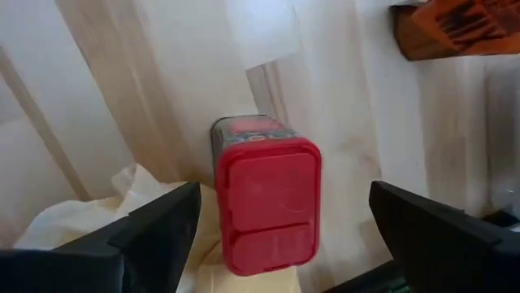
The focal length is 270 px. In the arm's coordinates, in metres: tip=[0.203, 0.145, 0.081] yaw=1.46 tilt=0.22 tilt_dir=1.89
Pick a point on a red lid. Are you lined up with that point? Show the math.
Red lid: pixel (268, 203)
Going straight down, the gripper lands at: (288, 193)
Error right in the image ≈ -0.010 m
Error up in the image ≈ -0.002 m
Image right, in the arm's axes = (cos(yaw), sin(yaw)) = (cos(1.46), sin(1.46)) = (0.111, 0.994)
Image up, in the arm's axes = (-sin(yaw), cos(yaw)) = (-0.994, 0.111)
Move = error right · image right + error up · image up = -0.010 · (0.111, 0.994) + (-0.002) · (-0.994, 0.111) = (0.001, -0.010) m
New position = tip + move = (0.203, 0.145) + (0.001, -0.010) = (0.204, 0.135) m
Distance to move = √(0.001² + (-0.010)²) = 0.010 m
Lined up (within 0.02 m)? 0.010 < 0.02, so yes
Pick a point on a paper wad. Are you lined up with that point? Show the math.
Paper wad: pixel (73, 232)
Going straight down, the gripper lands at: (288, 193)
Error right in the image ≈ -0.102 m
Error up in the image ≈ -0.030 m
Image right, in the arm's axes = (cos(yaw), sin(yaw)) = (cos(1.46), sin(1.46)) = (0.111, 0.994)
Image up, in the arm's axes = (-sin(yaw), cos(yaw)) = (-0.994, 0.111)
Move = error right · image right + error up · image up = -0.102 · (0.111, 0.994) + (-0.030) · (-0.994, 0.111) = (0.018, -0.105) m
New position = tip + move = (0.203, 0.145) + (0.018, -0.105) = (0.221, 0.040) m
Distance to move = √(0.018² + (-0.105)²) = 0.107 m
Lined up (within 0.02 m)? 0.107 ≥ 0.02, so no
